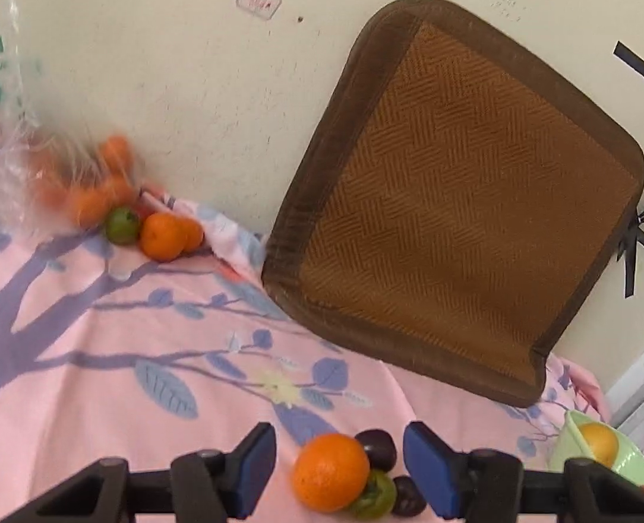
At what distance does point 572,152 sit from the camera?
0.41 meters

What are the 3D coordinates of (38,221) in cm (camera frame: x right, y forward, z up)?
(-19.3, 25.9, 3.4)

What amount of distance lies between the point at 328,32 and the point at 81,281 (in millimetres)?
279

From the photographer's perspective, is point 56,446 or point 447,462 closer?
point 447,462

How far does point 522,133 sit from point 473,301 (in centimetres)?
19.5

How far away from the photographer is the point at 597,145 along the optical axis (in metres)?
0.40

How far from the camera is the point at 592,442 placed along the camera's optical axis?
0.34 m

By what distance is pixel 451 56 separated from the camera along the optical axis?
35.6cm

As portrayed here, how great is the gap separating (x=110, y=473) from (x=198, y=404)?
143 millimetres

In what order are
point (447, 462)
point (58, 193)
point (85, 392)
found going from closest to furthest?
point (447, 462) < point (85, 392) < point (58, 193)

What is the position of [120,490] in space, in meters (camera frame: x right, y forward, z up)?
(-0.044, 0.078, -0.047)

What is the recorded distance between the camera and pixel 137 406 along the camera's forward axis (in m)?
0.20

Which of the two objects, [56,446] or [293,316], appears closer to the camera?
[56,446]

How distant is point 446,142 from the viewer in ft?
1.31

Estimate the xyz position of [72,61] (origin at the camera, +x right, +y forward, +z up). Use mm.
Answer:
(-222, 323, 188)

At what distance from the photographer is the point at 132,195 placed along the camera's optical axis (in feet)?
1.15

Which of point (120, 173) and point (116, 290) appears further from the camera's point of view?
point (120, 173)

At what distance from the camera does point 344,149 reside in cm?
39.4

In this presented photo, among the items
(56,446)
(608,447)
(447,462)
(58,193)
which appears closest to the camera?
(447,462)

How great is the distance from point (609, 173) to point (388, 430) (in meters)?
0.38

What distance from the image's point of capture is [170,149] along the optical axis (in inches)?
15.07

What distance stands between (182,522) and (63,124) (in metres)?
0.39

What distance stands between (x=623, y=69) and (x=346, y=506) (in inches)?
20.08
